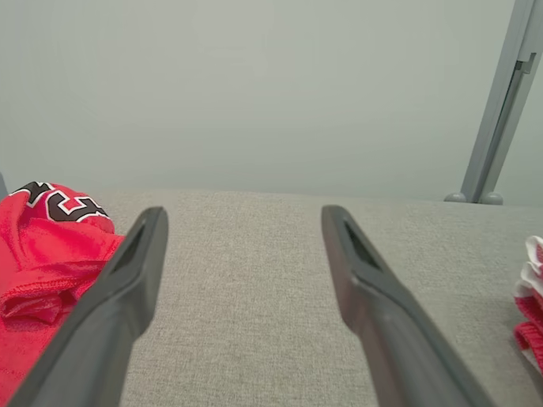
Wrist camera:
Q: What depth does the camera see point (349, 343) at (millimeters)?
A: Somewhere near 265 millimeters.
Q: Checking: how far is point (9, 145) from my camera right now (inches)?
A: It's roughly 30.6 inches from the lens.
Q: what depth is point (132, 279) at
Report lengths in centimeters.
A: 7.6 centimeters.
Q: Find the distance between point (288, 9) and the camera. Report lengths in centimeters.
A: That's 62.5 centimeters.
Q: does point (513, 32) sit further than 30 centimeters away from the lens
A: yes
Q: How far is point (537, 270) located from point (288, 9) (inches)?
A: ~21.3 inches
